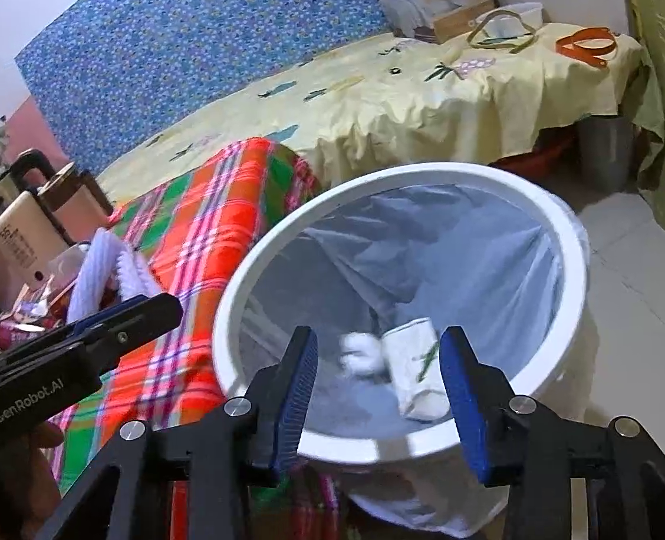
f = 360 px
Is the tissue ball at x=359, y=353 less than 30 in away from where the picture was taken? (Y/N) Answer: Y
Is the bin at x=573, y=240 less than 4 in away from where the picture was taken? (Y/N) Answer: N
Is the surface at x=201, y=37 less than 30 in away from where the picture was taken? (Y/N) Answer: N
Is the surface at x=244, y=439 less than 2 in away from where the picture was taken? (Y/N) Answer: N
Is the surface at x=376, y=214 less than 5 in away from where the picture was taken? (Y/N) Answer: N
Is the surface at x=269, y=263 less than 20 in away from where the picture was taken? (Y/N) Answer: Y
